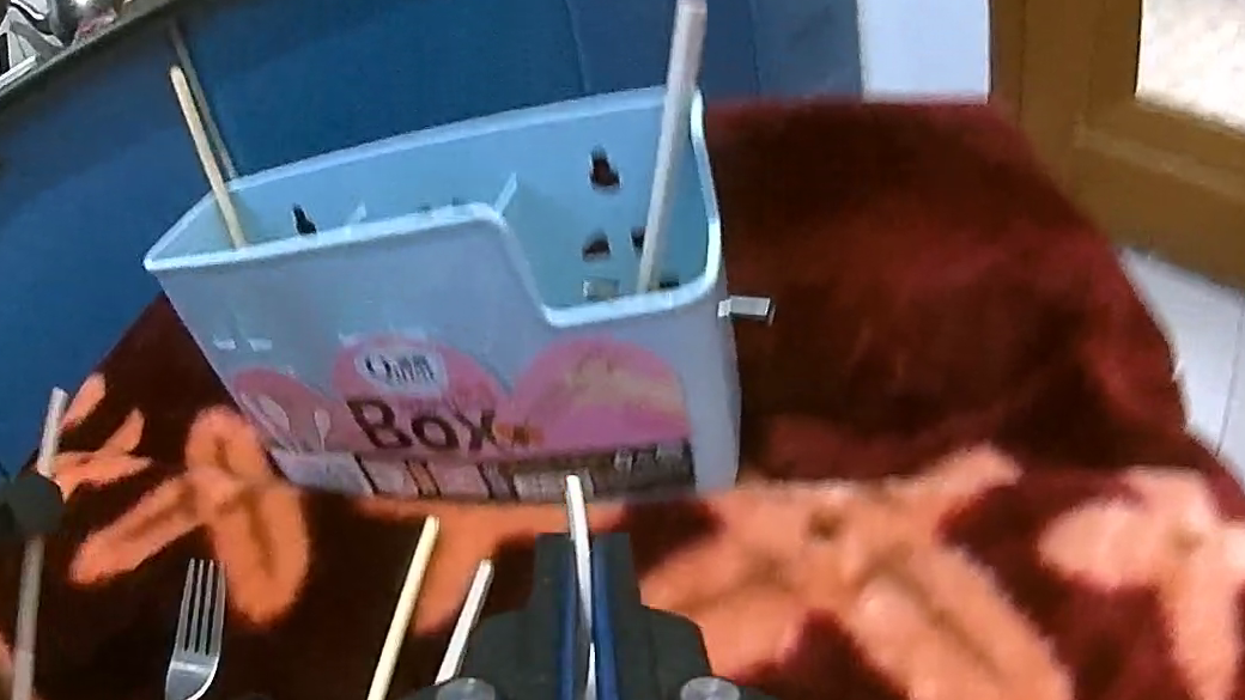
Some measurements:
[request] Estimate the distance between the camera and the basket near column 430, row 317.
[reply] 20.6 cm
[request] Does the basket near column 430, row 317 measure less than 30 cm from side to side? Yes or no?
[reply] yes
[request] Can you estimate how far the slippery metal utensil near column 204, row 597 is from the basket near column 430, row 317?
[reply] 14.3 cm
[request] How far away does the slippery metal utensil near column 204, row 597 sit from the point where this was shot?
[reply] 23.9 cm
